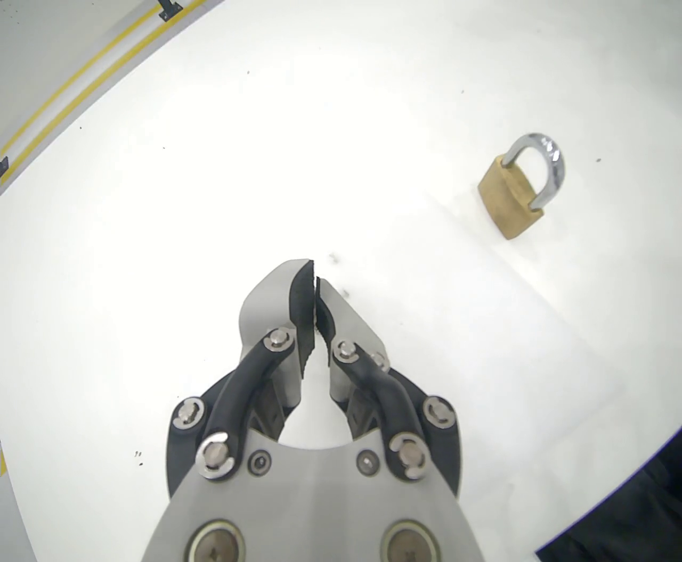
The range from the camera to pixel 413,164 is 0.191 m.
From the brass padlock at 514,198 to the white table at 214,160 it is 0.239 m.
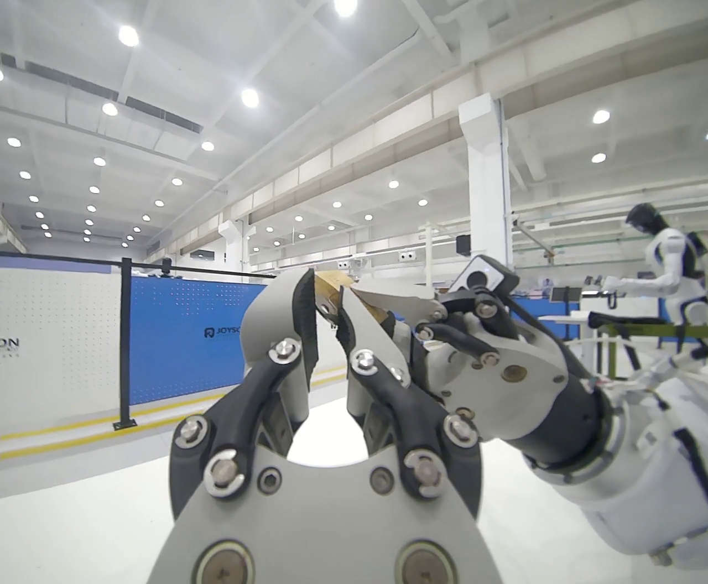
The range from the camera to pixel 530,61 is 2.384 m.
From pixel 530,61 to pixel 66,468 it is 4.744 m.
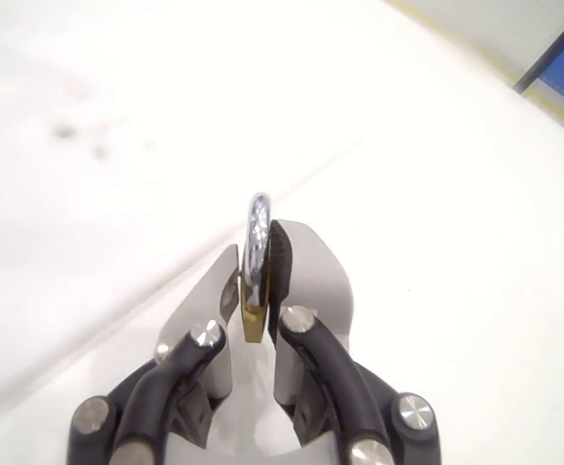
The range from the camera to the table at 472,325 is 0.188 m.
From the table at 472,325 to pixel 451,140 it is 0.166 m.
